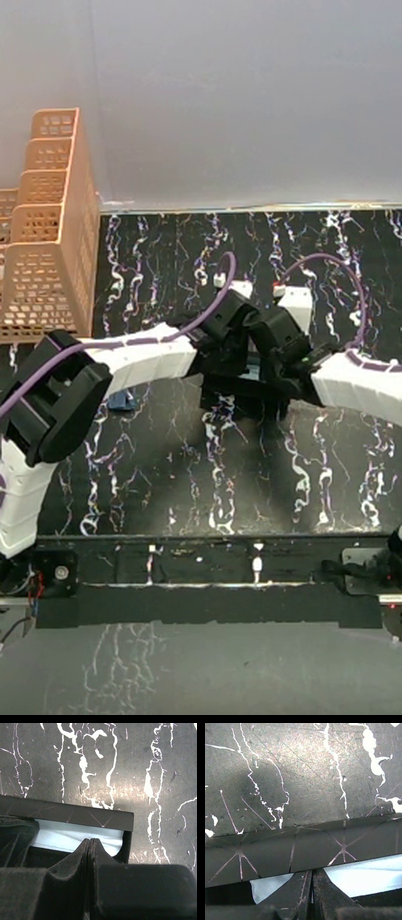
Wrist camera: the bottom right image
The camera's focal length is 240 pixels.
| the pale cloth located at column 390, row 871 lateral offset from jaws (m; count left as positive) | -0.052 |
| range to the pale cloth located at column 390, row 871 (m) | 0.153 |
